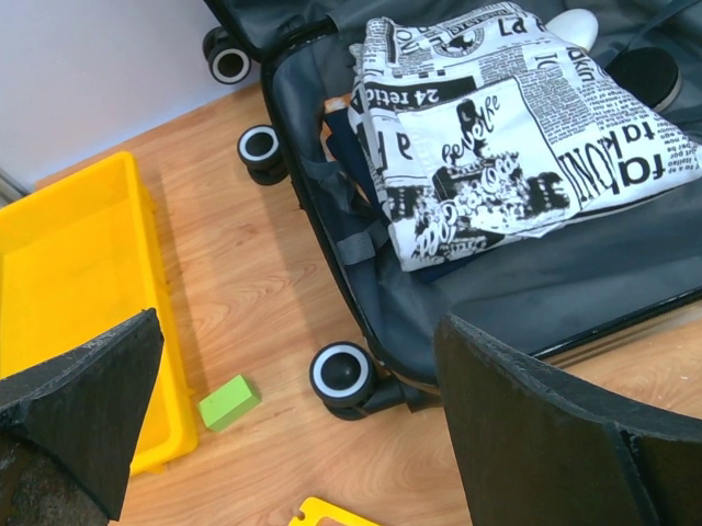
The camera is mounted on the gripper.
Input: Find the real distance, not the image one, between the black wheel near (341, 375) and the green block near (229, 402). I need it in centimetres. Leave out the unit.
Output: 11.1
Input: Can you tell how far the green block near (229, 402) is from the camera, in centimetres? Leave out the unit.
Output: 42.1
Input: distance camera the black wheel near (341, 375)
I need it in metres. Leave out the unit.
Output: 0.377
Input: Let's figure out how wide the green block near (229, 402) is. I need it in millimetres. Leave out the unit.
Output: 33
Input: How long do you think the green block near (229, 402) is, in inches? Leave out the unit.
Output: 2.1
